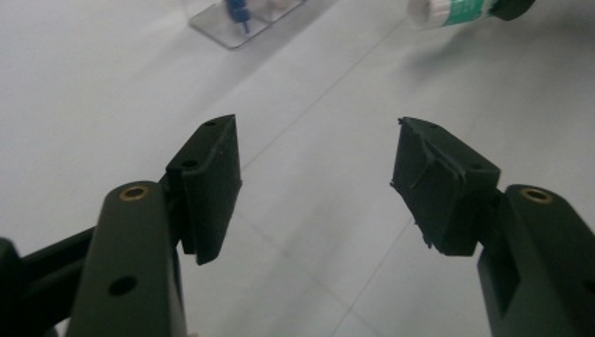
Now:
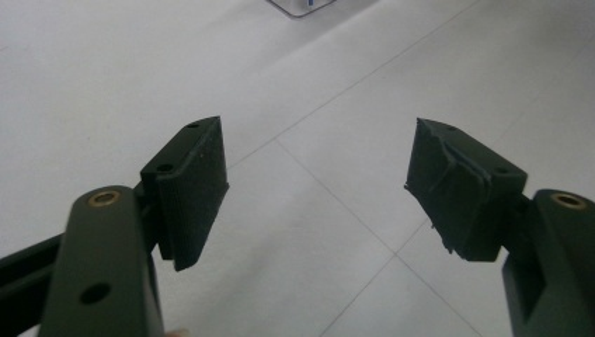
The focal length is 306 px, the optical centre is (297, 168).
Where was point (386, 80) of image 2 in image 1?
[332, 107]
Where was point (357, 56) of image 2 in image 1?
[300, 84]
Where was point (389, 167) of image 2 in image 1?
[340, 208]
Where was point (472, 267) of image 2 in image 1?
[431, 308]
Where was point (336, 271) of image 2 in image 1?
[291, 336]
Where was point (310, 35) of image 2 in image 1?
[250, 67]
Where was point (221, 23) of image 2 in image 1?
[155, 66]
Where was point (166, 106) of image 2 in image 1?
[102, 173]
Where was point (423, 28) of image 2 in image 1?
[367, 41]
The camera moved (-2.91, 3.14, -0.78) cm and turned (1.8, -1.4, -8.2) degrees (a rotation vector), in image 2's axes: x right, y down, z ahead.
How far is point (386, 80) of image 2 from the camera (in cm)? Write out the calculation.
Same point in image 1: (332, 107)
Lens distortion: small
Without the rotation = (332, 107) rotated by (-1.8, 1.4, 8.2) degrees = (347, 123)
Parallax in y = 123 − 80 = 43 px
Pixels from centre = 123 − 168 = -45 px
Depth = (focal length × move down − pixels from centre × move ahead) ÷ parallax = (306 × 3.14 − (-45) × (-0.78)) ÷ 43 = (960.84 − 35.1) ÷ 43 = 925.74 ÷ 43 = 21.5 cm
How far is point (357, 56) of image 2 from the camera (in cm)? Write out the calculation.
Same point in image 1: (300, 84)
Lens distortion: small
Without the rotation = (300, 84) rotated by (-1.8, 1.4, 8.2) degrees = (319, 96)
Parallax in y = 96 − 56 = 40 px
Pixels from centre = 96 − 168 = -72 px
Depth = (focal length × move down − pixels from centre × move ahead) ÷ parallax = (306 × 3.14 − (-72) × (-0.78)) ÷ 40 = (960.84 − 56.16) ÷ 40 = 904.68 ÷ 40 = 22.6 cm
